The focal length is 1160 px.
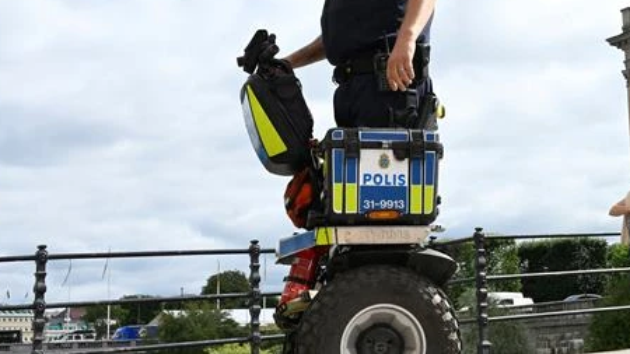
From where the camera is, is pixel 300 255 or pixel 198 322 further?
pixel 198 322

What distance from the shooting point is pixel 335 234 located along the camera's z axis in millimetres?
4294

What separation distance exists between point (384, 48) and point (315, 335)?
1108 mm

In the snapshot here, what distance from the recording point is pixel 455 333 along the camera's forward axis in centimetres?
438

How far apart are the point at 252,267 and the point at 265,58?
5.28 meters

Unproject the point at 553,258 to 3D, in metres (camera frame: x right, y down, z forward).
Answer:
(15.58, 5.30, 75.50)

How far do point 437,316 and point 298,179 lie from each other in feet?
2.52

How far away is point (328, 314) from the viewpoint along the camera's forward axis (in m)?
4.19

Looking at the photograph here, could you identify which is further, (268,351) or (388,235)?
(268,351)

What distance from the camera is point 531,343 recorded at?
23281mm

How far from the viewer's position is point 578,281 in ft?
228

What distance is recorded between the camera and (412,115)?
14.4ft

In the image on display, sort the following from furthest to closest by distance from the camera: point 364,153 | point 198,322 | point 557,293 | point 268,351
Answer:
point 557,293 → point 198,322 → point 268,351 → point 364,153

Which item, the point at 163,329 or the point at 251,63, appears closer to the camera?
the point at 251,63

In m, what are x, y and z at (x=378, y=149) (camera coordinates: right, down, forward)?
(0.24, -0.10, 4.28)

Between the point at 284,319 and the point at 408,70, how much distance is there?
1.07m

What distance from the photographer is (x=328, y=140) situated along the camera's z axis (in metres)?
4.23

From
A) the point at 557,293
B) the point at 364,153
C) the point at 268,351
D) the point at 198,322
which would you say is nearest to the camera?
the point at 364,153

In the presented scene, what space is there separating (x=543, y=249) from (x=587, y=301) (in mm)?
31440

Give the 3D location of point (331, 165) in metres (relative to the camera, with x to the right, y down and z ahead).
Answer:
(0.06, -0.04, 4.24)

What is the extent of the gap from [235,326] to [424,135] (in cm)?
5225

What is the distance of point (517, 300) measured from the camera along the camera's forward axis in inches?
2284

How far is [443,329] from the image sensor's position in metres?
4.33
